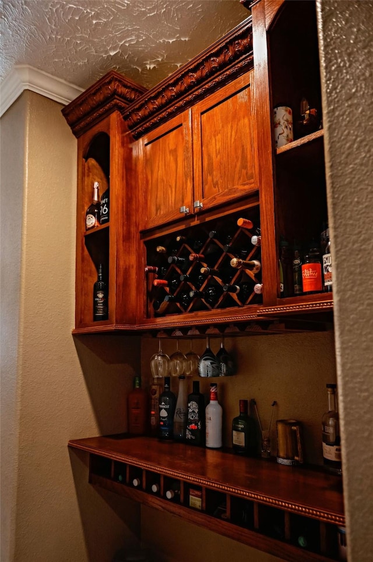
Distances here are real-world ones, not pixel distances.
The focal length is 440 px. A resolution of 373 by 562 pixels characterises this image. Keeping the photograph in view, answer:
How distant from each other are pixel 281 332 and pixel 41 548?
152 cm

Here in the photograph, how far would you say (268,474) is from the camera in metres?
1.56

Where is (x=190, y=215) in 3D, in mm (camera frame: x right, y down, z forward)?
(19, -284, 1896)

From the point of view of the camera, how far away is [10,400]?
2.12 meters

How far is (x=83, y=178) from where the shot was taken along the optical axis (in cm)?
238

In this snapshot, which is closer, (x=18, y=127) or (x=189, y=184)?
(x=189, y=184)

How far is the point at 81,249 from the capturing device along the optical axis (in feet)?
7.68

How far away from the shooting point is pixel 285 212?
1.48m

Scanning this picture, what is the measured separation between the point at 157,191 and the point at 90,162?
0.57 m

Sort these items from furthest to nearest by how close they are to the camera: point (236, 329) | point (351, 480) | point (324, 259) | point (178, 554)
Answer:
1. point (178, 554)
2. point (236, 329)
3. point (324, 259)
4. point (351, 480)

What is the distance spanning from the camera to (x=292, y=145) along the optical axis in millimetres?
1425

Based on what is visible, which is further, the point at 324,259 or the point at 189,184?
the point at 189,184

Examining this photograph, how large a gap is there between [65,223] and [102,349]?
0.71 meters

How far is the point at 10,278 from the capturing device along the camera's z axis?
2.24 meters

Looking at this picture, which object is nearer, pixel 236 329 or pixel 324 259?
pixel 324 259

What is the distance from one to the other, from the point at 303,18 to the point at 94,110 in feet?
3.95

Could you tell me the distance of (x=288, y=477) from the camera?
1522mm

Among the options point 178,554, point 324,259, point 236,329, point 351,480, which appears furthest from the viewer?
point 178,554

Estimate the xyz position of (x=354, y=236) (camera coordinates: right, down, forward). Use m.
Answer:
(0.18, -0.05, 0.47)

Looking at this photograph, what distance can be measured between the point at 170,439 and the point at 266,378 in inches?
24.6

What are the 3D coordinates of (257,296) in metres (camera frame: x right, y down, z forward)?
(0.28, 0.06, 1.70)

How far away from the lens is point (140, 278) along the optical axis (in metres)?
2.15

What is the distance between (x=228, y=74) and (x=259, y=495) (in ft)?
5.14
